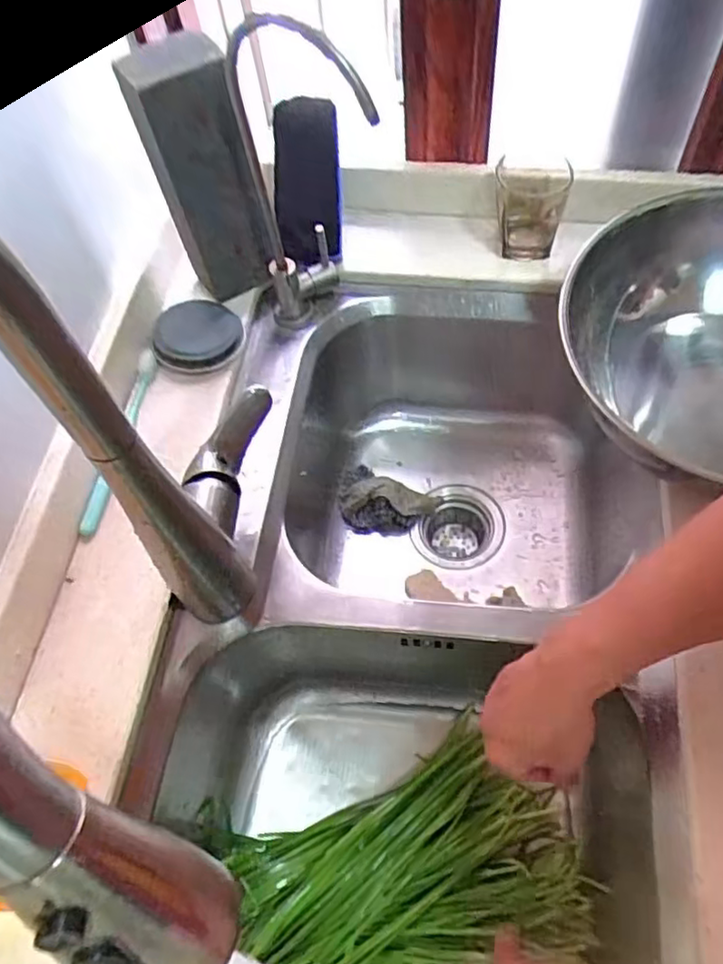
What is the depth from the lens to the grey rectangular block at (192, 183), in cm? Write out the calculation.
Opposite edges: (161, 39), (260, 287)
Physical span parallel to the image plane ~ 23.2 cm
Span in the image = sqrt((260 - 161)**2 + (287 - 39)**2) = 267 px
Focal length ~ 640 px
Depth = focal length * physical span / span in the image = 640 * 23.2 / 267 = 55.6 cm
